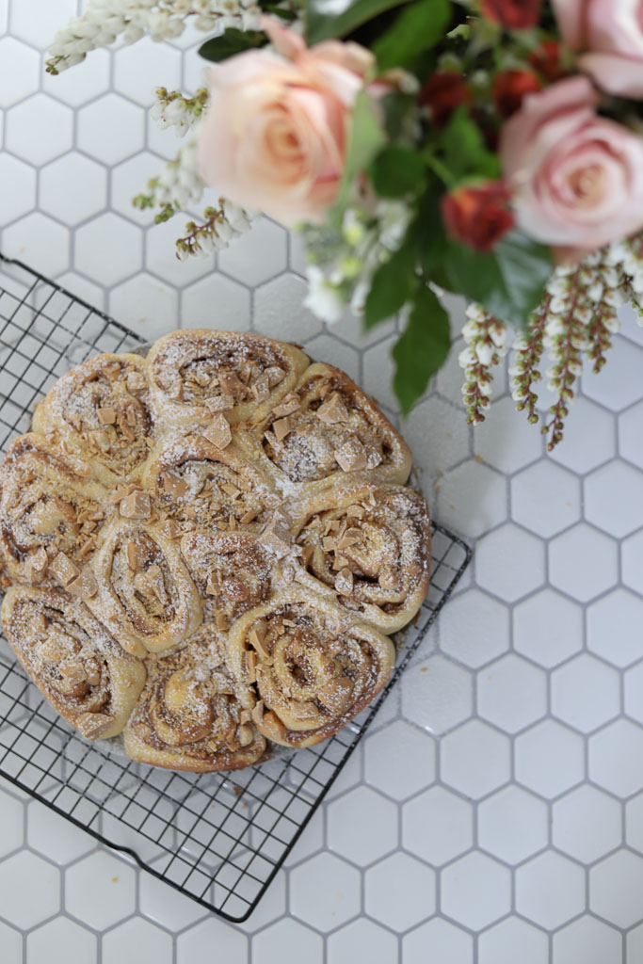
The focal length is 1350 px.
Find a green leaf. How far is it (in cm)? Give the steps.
Location: (359, 150)
Opposite edges: (337, 226), (372, 102)
Size in the image = √((372 − 337)² + (226 − 102)²) = 129 px
Real size ≈ 4.7 cm
Distance from the camera = focal length × real size / size in the image = 1350 × 4.7 / 129 = 49.2 cm
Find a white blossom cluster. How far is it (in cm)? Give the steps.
Location: (352, 257)
Opposite edges: (313, 312), (396, 200)
Size in the image = √((396 − 313)² + (312 − 200)²) = 139 px
Real size ≈ 5.4 cm
Distance from the camera = focal length × real size / size in the image = 1350 × 5.4 / 139 = 52.4 cm
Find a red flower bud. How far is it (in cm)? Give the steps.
Location: (478, 215)
Opposite edges: (445, 225), (506, 206)
Size in the image = √((506 − 445)² + (225 − 206)²) = 64 px
Real size ≈ 2.3 cm
Distance from the camera = focal length × real size / size in the image = 1350 × 2.3 / 64 = 48.5 cm
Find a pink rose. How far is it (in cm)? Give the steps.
Location: (281, 124)
Opposite edges: (249, 207), (320, 43)
Size in the image = √((320 − 249)² + (207 − 43)²) = 179 px
Real size ≈ 6.9 cm
Distance from the camera = focal length × real size / size in the image = 1350 × 6.9 / 179 = 52.0 cm
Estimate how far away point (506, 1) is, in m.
0.486
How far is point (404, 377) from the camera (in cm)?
56.5
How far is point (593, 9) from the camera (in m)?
0.506
